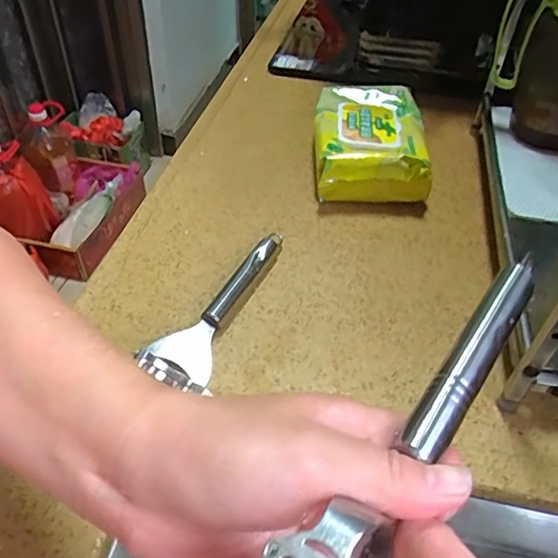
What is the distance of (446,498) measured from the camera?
0.161 meters

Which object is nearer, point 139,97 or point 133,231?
point 133,231

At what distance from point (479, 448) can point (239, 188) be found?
13.13 inches

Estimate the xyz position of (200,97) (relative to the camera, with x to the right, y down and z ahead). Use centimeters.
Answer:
(-32.0, -74.1, 219.2)

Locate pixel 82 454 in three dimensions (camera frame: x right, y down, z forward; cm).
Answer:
(-6.4, 5.7, 17.3)

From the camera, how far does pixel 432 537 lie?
0.160 meters

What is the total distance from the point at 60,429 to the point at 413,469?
0.116m

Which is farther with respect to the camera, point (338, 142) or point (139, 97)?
point (139, 97)

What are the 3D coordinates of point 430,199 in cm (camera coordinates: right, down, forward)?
(15.6, -8.2, 55.3)

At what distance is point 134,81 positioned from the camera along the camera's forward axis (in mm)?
1853

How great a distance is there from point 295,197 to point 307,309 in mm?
156

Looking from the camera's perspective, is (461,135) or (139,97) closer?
(461,135)

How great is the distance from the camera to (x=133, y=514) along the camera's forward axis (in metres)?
0.165

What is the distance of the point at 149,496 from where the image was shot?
0.162 m

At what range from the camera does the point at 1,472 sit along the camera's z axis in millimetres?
324

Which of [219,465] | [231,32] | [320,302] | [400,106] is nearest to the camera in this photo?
[219,465]

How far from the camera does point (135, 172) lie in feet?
5.545

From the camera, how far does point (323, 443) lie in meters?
0.156

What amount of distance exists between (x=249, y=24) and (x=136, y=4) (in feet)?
2.656

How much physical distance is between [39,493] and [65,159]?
1570mm

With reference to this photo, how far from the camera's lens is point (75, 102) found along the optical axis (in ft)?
6.358

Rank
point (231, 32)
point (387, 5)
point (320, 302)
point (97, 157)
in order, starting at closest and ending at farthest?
1. point (320, 302)
2. point (387, 5)
3. point (97, 157)
4. point (231, 32)

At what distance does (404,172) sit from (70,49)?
1779mm
